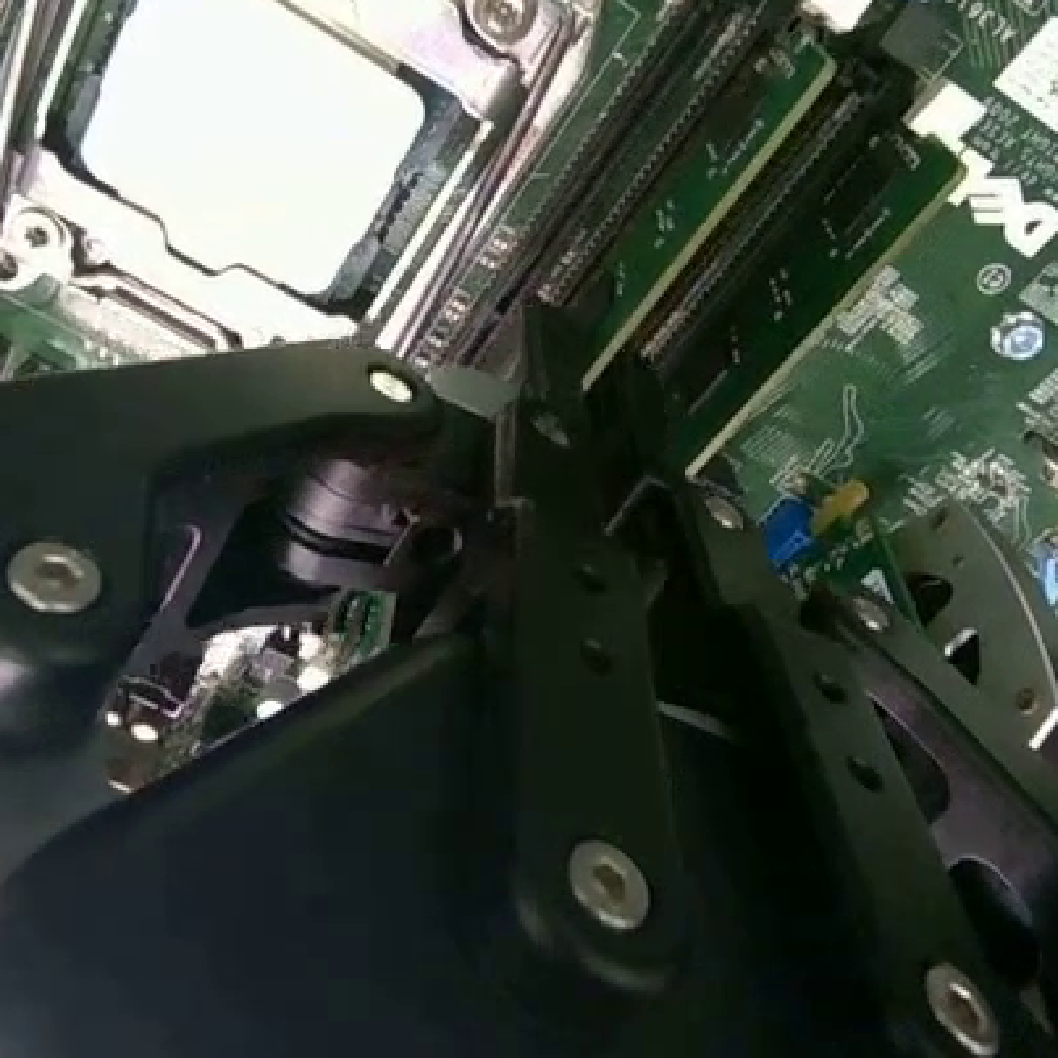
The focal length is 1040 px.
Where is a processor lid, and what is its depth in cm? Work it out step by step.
Position in the image: (253, 119)
Edges: (111, 52), (371, 216)
Apparent span = sqrt((371 - 111)^2 + (216 - 52)^2) = 307 px
True span ≈ 4.4 cm
Depth = focal length * true span / apparent span = 1040 * 4.4 / 307 = 14.9 cm
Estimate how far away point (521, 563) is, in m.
0.091
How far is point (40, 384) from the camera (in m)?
0.086
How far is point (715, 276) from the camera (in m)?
0.165
